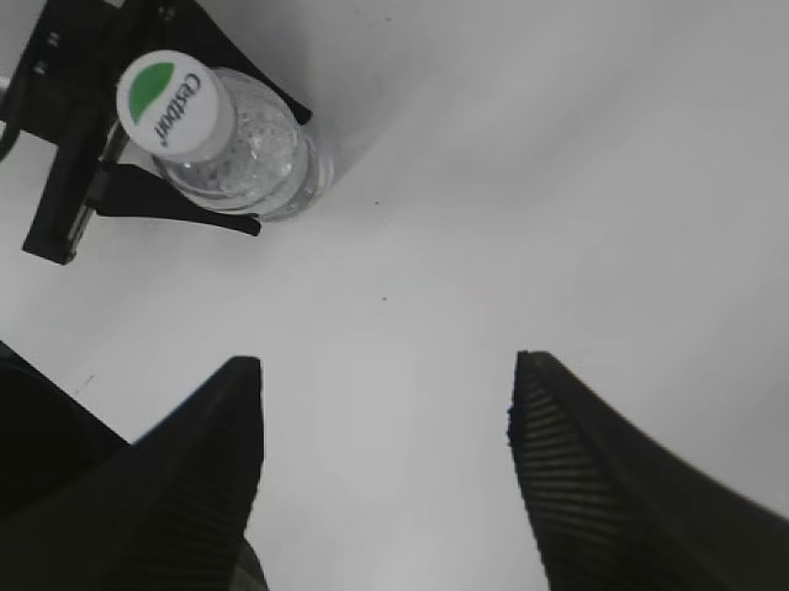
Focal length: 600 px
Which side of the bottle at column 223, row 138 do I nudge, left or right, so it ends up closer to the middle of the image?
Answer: Left.
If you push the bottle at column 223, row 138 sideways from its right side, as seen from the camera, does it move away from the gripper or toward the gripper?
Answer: Away from the gripper.
